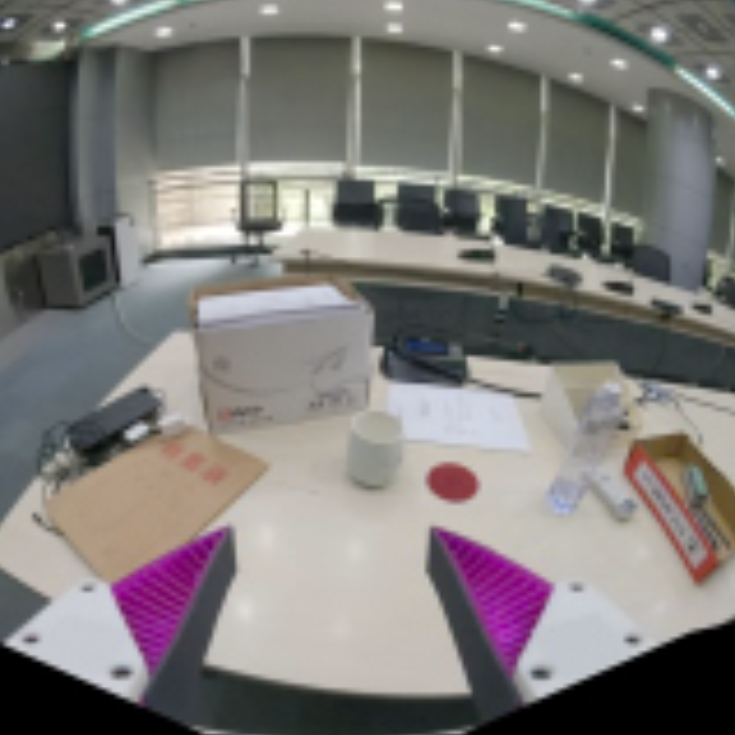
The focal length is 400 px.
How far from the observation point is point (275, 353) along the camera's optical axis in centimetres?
67.6

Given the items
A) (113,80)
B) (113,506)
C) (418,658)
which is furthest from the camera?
(113,80)

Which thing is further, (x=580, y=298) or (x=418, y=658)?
(x=580, y=298)

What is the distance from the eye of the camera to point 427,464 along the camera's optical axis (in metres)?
0.696

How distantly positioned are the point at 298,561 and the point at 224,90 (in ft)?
18.147

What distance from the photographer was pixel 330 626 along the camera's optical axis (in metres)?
0.415

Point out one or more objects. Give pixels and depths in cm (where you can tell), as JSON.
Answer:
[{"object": "long orange-edged box", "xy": [686, 501]}, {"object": "white box", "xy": [284, 353], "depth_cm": 68.3}, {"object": "small white cup", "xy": [376, 450], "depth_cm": 59.3}, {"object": "flat brown folder", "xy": [150, 496], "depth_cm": 55.5}]

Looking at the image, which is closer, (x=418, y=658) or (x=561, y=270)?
(x=418, y=658)

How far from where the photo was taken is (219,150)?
4.469 meters

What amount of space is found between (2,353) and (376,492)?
3662 mm

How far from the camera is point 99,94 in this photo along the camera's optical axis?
291.9cm

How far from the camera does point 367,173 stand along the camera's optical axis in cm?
492.2

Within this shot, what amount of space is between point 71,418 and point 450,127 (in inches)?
211.43

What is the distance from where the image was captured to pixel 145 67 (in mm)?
3399

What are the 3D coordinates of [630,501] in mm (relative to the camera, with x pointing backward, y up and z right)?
(-582, -234, 483)

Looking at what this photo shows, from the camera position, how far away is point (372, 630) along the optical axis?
41.3 cm

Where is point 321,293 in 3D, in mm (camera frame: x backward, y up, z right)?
(-827, 154, -95)

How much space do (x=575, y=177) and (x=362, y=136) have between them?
328.9 centimetres
